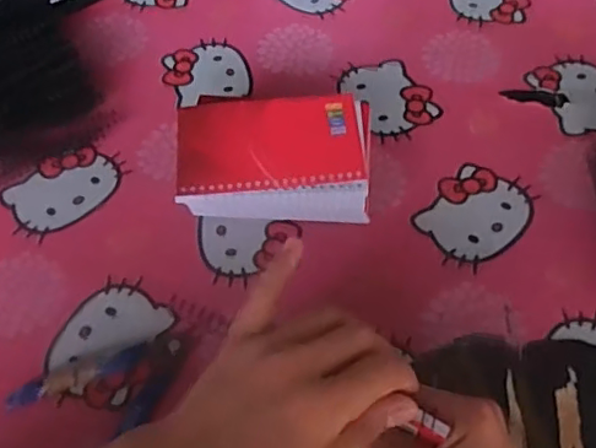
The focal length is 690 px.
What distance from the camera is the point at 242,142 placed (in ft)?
1.58

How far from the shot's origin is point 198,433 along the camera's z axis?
0.34 metres

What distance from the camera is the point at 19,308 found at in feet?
1.62

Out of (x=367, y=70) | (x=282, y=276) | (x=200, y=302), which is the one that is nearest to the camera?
(x=282, y=276)

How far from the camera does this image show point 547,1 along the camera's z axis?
63.4 centimetres

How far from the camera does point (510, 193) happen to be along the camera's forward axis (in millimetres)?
525

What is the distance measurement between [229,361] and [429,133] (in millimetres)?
290

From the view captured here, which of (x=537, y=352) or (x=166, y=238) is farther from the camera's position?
(x=166, y=238)

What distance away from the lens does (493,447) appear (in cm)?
35.6

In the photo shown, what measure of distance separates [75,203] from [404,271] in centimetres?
25.8

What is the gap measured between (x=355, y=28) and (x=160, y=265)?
28.9cm

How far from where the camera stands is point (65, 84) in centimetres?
57.0

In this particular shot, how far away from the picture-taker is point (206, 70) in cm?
60.7

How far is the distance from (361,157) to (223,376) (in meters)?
0.20

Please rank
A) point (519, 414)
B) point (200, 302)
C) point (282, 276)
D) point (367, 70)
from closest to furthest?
point (282, 276) < point (519, 414) < point (200, 302) < point (367, 70)

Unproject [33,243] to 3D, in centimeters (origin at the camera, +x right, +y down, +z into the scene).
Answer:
(-19.8, 1.4, 52.5)

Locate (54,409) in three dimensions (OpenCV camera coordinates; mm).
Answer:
(-156, 118, 459)

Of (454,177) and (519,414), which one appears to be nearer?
(519,414)

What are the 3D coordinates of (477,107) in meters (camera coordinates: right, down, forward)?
(0.152, -0.099, 0.571)

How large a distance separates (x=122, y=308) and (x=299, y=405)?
209 millimetres

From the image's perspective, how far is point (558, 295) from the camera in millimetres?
482

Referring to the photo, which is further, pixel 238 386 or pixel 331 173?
pixel 331 173

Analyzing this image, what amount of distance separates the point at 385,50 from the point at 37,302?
0.36m
